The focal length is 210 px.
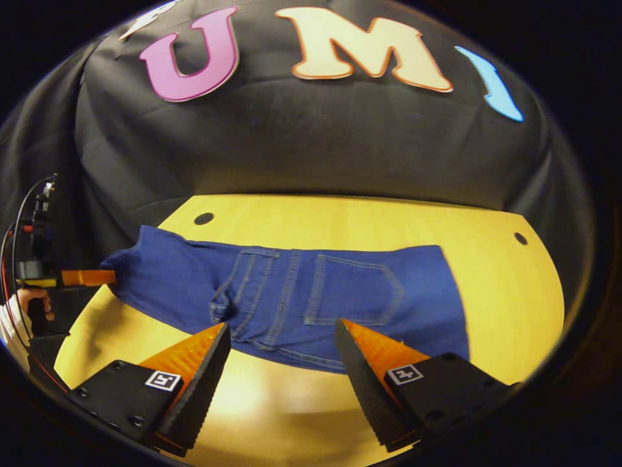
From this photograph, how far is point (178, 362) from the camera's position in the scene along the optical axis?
0.07 metres

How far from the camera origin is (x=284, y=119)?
0.44m

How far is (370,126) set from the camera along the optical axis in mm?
425

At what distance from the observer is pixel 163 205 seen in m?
0.64

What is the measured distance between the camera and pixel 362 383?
8.2 cm

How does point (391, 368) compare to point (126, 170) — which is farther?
point (126, 170)

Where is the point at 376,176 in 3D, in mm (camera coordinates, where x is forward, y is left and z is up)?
(514, -172, 167)

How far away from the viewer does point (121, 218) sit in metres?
0.66

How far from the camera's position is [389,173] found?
50.1 cm

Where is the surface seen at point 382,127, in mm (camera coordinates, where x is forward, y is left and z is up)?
(421, -175, 278)

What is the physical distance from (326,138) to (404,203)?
0.899 feet

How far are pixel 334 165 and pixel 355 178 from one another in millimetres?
65

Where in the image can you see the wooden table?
(488, 285)

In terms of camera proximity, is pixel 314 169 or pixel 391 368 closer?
pixel 391 368

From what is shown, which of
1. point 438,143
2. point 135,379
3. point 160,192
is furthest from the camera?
point 160,192

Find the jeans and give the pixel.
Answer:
[287, 298]

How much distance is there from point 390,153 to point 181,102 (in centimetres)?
55.6

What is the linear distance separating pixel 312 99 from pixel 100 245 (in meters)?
1.08

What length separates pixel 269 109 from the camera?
42.3 cm
